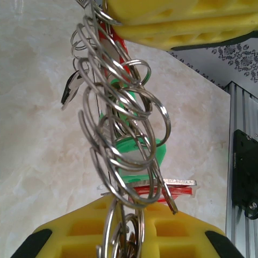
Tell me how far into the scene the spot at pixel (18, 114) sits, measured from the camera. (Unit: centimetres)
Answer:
Roughly 30.2 cm from the viewpoint.
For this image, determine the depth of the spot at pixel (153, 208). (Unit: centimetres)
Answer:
Roughly 8.0 cm.
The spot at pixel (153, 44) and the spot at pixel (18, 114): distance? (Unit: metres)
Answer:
About 0.273 m apart.
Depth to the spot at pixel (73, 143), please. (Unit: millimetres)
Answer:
Approximately 314 mm.
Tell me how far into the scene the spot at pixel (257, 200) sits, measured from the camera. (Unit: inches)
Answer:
About 15.6 in.
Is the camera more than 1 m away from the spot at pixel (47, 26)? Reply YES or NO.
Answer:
NO
